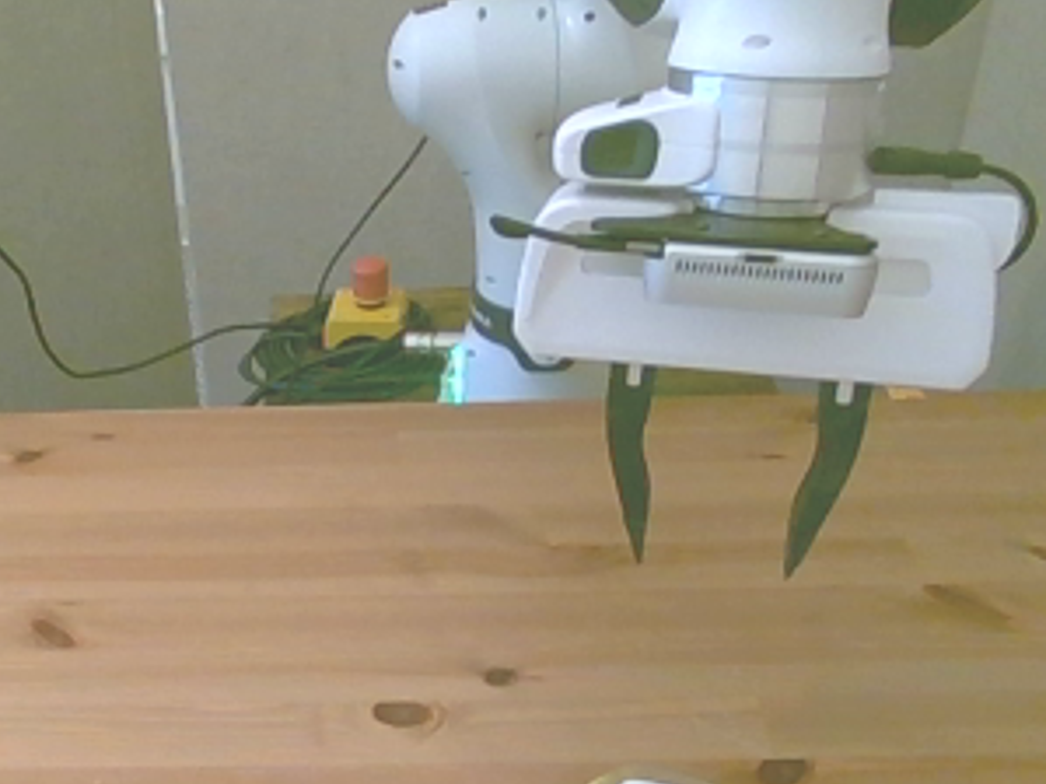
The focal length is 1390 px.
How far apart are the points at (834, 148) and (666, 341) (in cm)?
10.4
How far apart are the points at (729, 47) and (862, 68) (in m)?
0.050
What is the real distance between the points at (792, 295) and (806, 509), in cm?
9.9
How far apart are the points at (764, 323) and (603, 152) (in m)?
0.100
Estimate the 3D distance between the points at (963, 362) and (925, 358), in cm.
1.5
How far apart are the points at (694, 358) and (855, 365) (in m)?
0.065
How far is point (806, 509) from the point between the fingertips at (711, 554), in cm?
5.0
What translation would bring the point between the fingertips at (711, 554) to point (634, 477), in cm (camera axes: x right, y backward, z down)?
-3.9, 1.7, -3.5
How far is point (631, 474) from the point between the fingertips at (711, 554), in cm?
5.8
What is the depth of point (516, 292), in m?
0.598
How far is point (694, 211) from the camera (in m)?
0.571
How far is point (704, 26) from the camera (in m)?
0.532
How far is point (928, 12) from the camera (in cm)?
60.2
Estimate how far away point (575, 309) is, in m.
0.597
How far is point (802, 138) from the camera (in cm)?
52.6
